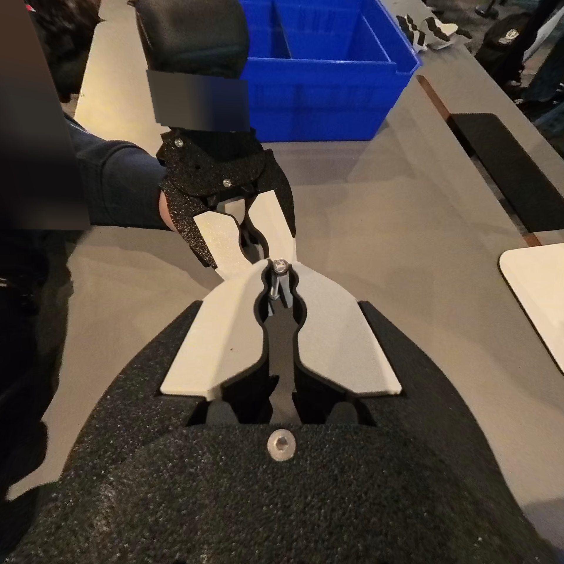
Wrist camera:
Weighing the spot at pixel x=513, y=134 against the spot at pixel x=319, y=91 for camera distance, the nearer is the spot at pixel x=319, y=91.
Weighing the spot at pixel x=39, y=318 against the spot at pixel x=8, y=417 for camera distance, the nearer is the spot at pixel x=8, y=417.
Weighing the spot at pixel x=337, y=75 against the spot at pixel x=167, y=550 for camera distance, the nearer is the spot at pixel x=167, y=550.
